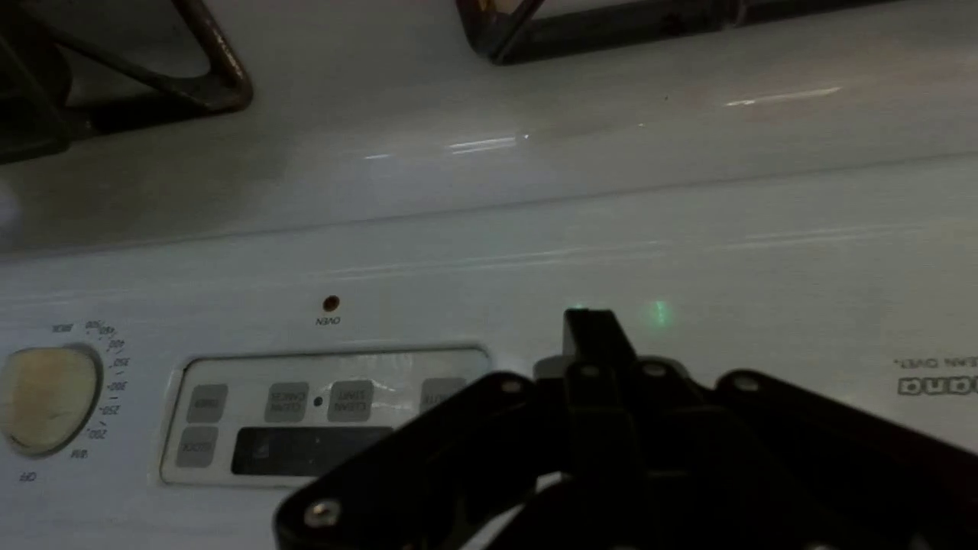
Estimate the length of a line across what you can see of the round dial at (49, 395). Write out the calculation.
Real span ≈ 4.6 cm
Edge pixels: (49, 348), (49, 452)
Apparent span = 452 − 348 = 104 px
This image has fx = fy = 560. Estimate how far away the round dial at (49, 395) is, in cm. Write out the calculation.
Distance from the camera = focal length × real span / apparent span = 560 × 4.6 / 104 = 24.8 cm
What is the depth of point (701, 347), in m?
0.192
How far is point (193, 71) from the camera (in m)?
0.348
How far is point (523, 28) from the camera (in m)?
0.279
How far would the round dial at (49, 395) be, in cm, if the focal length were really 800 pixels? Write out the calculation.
Distance from the camera = focal length × real span / apparent span = 800 × 4.6 / 104 = 35.4 cm
